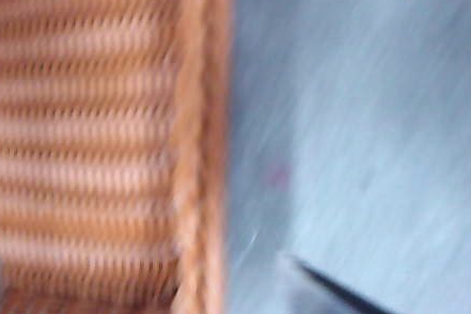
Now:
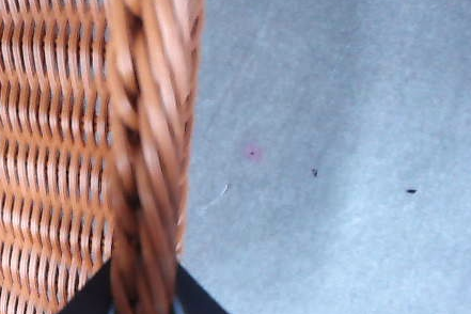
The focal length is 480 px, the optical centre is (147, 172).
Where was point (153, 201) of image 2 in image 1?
moved
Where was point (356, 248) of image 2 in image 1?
[461, 264]
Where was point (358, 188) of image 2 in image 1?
[436, 181]
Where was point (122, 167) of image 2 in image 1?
moved
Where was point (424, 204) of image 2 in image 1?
out of view
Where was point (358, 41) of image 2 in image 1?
out of view
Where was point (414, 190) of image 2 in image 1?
out of view
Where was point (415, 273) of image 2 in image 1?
out of view
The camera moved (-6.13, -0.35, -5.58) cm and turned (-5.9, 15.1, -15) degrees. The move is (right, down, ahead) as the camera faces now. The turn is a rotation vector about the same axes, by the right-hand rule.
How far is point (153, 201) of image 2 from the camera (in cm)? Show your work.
Same point in image 1: it moved, so can't triangulate
Depth ≈ 9.6 cm
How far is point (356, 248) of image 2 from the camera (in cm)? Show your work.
Same point in image 1: (461, 264)
Lens distortion: small
With the camera's turn undone = (461, 264) rotated by (5.9, -15.1, 15) degrees = (278, 259)
Disparity in x = 278 - 356 = -78 px
Pixels from centre = 278 - 147 = 131 px
Depth = (focal length × move right - pixels from centre × move ahead) / disparity = (480 × (-6.13) - 131 × (-5.58)) / (-78) = (-2942.4 - (-730.98)) / (-78) = -2211.42 / (-78) = 28.4 cm
